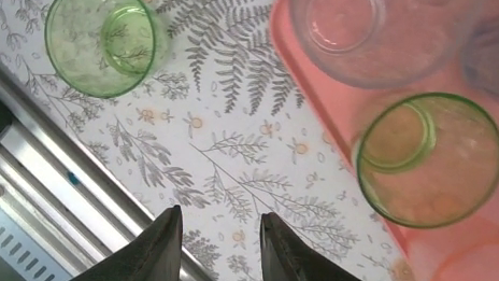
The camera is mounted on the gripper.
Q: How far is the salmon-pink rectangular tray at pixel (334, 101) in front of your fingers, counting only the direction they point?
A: 0.171 m
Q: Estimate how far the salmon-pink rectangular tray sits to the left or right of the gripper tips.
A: 0.086 m to the right
